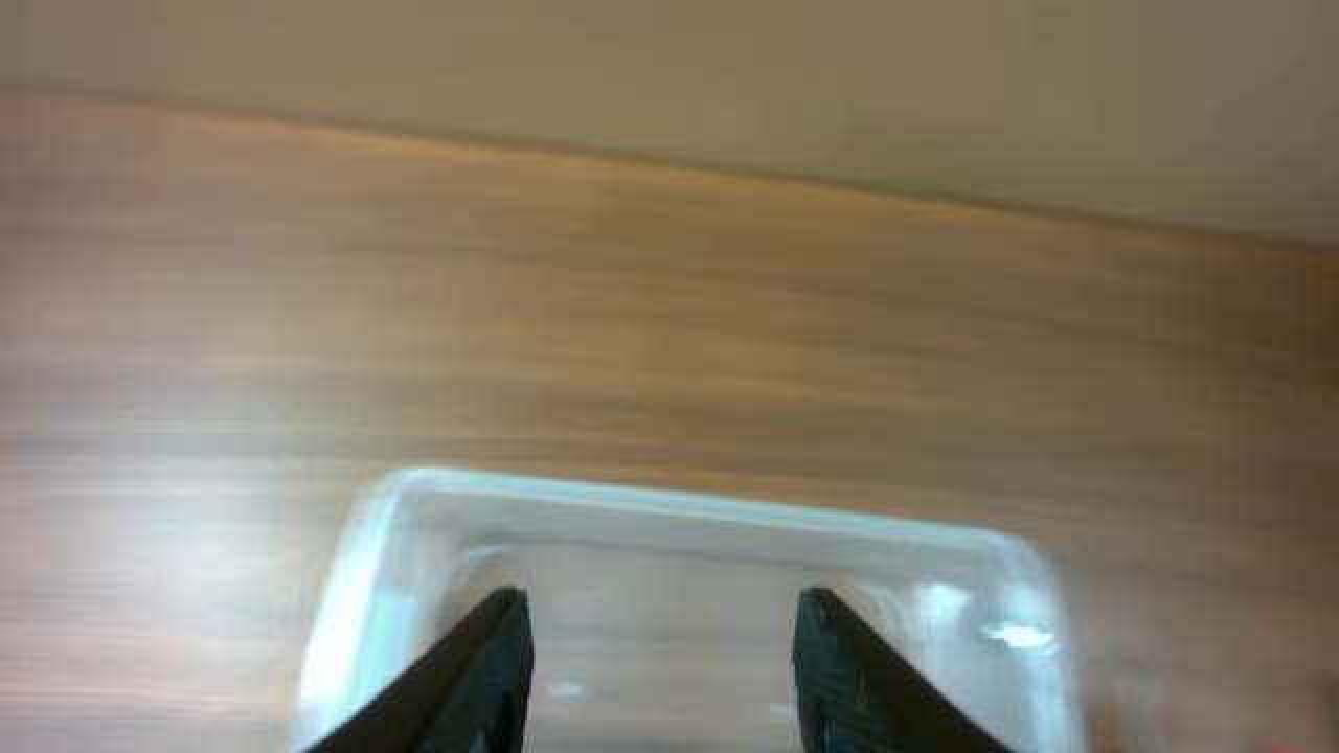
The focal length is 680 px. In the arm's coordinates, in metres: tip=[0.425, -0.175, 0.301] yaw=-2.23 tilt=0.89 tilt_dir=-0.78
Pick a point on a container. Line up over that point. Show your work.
Container: at (662, 576)
Going straight down, the gripper lands at: (588, 665)
Offset right in the image ≈ 0.041 m
Offset up in the image ≈ 0.050 m
Image right, in the arm's axes = (cos(yaw), sin(yaw)) = (cos(-2.23), sin(-2.23)) = (-0.612, -0.790)
Image up, in the arm's axes = (-sin(yaw), cos(yaw)) = (0.790, -0.612)
Move = offset right × image right + offset up × image up = 0.041 × (-0.612, -0.790) + 0.050 × (0.790, -0.612) = (0.014, -0.063) m
Goal = tip + move = (0.425, -0.175) + (0.014, -0.063) = (0.439, -0.238) m
Distance to move = √(0.014² + (-0.063)²) = 0.065 m
Already lined up (within 0.02 m)? 0.065 ≥ 0.02, so no
